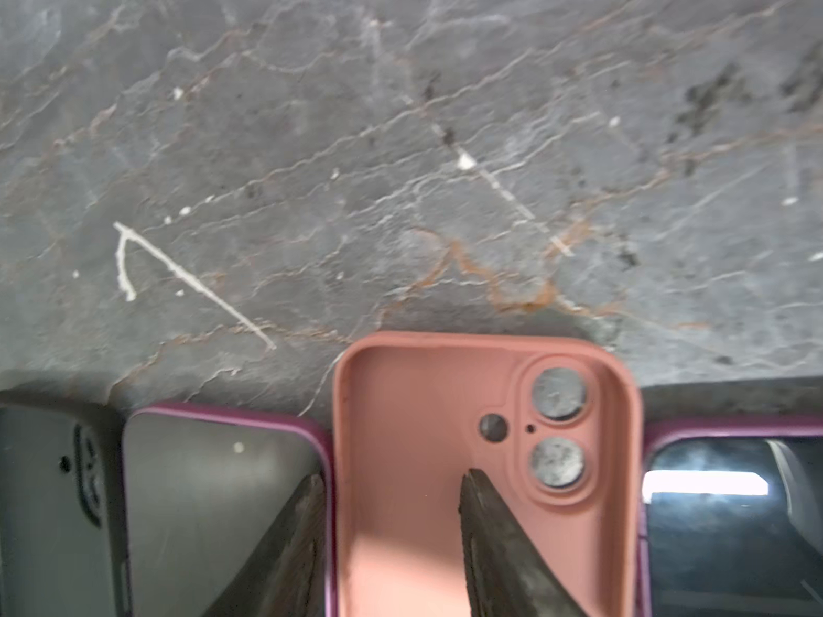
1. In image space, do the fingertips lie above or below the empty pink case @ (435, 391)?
below
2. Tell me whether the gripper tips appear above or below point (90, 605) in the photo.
above
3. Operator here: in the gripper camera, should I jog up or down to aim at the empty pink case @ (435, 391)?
up
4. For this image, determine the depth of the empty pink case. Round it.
10 centimeters
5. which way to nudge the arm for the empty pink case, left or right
right
